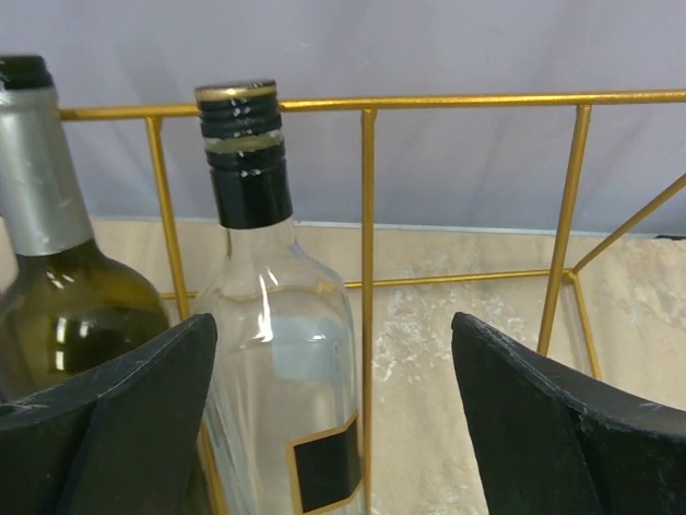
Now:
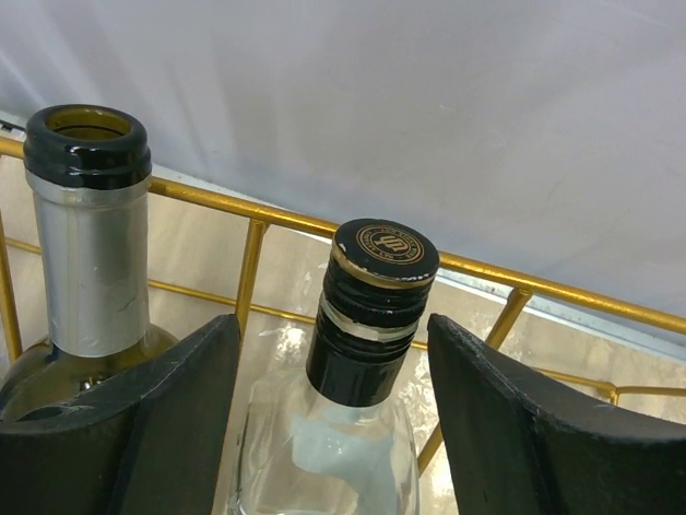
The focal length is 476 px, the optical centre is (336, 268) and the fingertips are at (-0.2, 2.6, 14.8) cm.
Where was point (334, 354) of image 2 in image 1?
[218, 176]
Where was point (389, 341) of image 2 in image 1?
[258, 149]
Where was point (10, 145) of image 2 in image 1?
out of view
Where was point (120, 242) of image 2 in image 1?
[43, 139]
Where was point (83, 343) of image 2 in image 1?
[36, 240]
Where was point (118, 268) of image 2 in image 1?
[49, 167]
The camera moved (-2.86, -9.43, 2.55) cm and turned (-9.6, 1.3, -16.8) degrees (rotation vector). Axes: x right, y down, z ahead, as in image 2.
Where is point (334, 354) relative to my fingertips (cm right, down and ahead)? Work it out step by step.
Same point in image 1: (218, 176)
Lens distortion: small
Without the rotation = (218, 176) rotated by (9.6, -1.3, 16.8) degrees = (246, 56)
Shift in y = 56 - 354 = -298 px
Pixels from centre = 56 - 268 = -212 px
Depth = (focal length × move down - pixels from centre × move ahead) / shift = (476 × (-9.43) - (-212) × 2.55) / (-298) = (-4488.68 - (-540.6)) / (-298) = -3948.08 / (-298) = 13.2 cm
Right of the camera = (x - centre x) × depth / focal length = (334 - 336) × 13.2 / 476 = -0.1 cm
Down from the camera = (y - centre y) × depth / focal length = (354 - 268) × 13.2 / 476 = 2.4 cm
From the fingertips = (right, down, depth) - fingertips = (-0.1, 2.4, 13.2) - (-0.2, 2.6, 14.8) = (0.1, -0.2, -1.6) cm
Between the fingers? maybe
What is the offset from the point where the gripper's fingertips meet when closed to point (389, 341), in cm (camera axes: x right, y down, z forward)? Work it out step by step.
Same point in image 1: (258, 149)
Lens distortion: small
Without the rotation = (258, 149) rotated by (9.6, -1.3, 16.8) degrees = (294, 39)
Shift in y = 39 - 341 = -302 px
Pixels from centre = 39 - 268 = -229 px
Depth = (focal length × move down - pixels from centre × move ahead) / shift = (476 × (-9.43) - (-229) × 2.55) / (-302) = (-4488.68 - (-583.95)) / (-302) = -3904.73 / (-302) = 12.9 cm
Right of the camera = (x - centre x) × depth / focal length = (389 - 336) × 12.9 / 476 = 1.4 cm
Down from the camera = (y - centre y) × depth / focal length = (341 - 268) × 12.9 / 476 = 2.0 cm
From the fingertips = (right, down, depth) - fingertips = (1.4, 2.0, 12.9) - (-0.2, 2.6, 14.8) = (1.6, -0.6, -1.9) cm
Between the fingers? no
